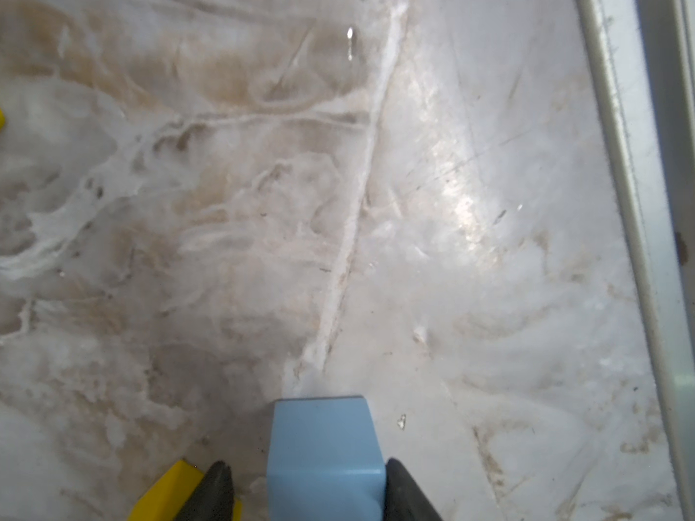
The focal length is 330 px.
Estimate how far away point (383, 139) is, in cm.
8.6
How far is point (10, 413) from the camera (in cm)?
11.0
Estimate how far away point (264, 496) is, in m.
0.122
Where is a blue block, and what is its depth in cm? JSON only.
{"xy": [325, 456], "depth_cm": 8.6}
